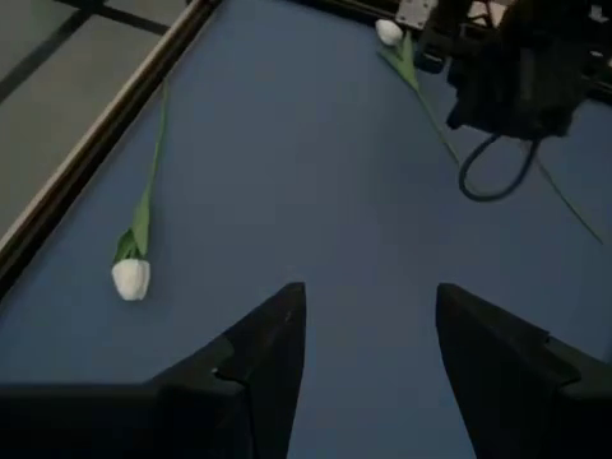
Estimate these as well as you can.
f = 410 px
Please find the distance between the white bud at (130, 269) and the gripper's fingertips. -> 370 mm
